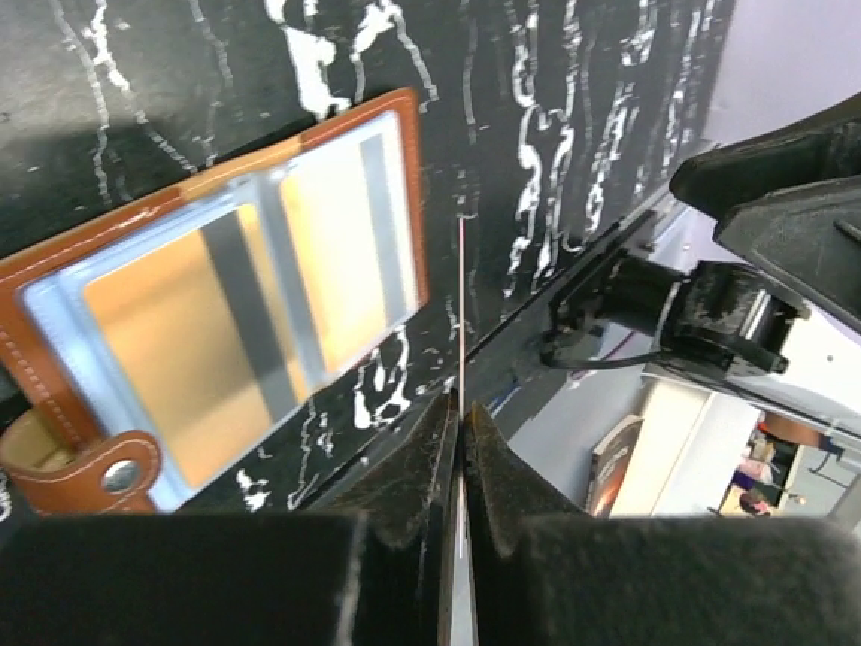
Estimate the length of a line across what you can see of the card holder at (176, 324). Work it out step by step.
Real span ≈ 15.3 cm
Edge pixels: (33, 407), (422, 239)
Span in pixels = √((422 - 33)² + (407 - 239)²) = 424 px
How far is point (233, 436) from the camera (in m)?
0.20
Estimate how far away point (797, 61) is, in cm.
59.0
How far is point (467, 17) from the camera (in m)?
0.24
